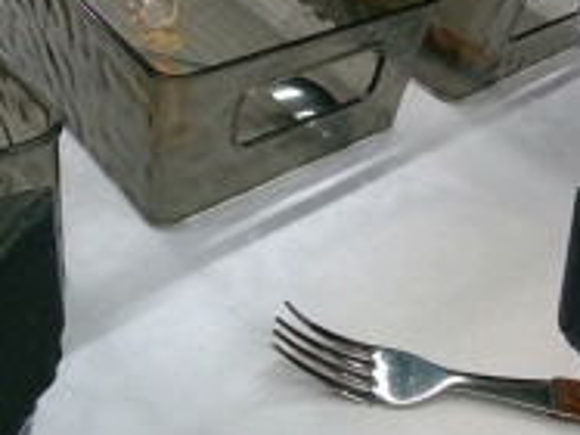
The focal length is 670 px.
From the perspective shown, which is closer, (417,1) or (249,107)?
(417,1)

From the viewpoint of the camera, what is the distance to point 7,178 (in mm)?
193

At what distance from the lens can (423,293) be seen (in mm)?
279

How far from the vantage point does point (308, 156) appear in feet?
1.038

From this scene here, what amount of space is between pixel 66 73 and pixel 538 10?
26.5 centimetres

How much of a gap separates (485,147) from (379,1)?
95 millimetres

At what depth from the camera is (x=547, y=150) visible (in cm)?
36.4

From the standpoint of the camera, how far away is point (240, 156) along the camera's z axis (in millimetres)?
279

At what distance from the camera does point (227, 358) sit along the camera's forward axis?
0.242 m

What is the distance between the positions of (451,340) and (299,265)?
0.215ft

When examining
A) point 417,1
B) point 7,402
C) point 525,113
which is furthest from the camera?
point 525,113

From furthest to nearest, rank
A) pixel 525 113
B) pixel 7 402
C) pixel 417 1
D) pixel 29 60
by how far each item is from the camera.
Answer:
pixel 525 113
pixel 29 60
pixel 417 1
pixel 7 402

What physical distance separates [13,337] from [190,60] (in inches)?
11.99

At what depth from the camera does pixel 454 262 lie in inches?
11.57

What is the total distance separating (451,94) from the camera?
38.0cm

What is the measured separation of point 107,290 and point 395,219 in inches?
5.17

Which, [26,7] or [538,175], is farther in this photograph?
[538,175]

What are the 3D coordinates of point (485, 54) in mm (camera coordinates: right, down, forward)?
(106, -89, 366)

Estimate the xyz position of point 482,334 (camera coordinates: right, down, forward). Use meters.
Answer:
(0.075, 0.045, 0.269)

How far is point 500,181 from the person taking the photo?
33.9cm

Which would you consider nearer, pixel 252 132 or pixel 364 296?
pixel 364 296

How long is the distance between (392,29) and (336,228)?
9.0 cm

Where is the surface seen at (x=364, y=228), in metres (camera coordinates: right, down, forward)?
(0.033, 0.004, 0.300)
